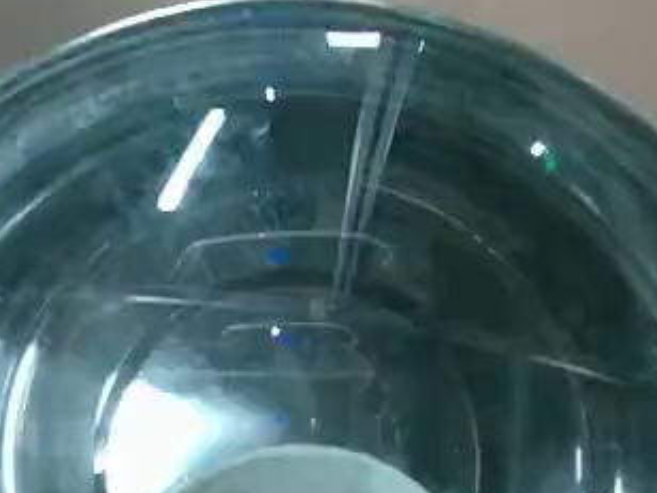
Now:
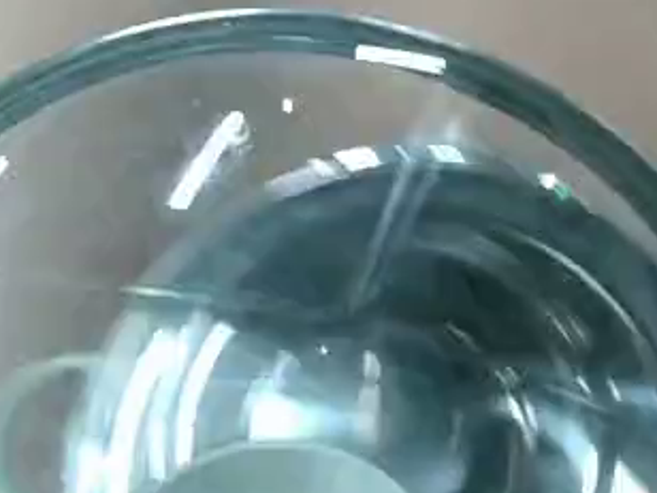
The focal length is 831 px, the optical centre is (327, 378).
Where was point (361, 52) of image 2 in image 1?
moved
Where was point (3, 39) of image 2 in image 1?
out of view
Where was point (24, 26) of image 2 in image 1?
out of view
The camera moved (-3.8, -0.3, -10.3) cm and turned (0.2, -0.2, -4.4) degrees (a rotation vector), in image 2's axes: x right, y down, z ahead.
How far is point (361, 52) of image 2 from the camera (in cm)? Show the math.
Same point in image 1: it moved, so can't triangulate
Depth ≈ 20.2 cm
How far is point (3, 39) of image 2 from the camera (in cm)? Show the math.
Same point in image 1: out of view, so can't triangulate
Depth ≈ 39.7 cm
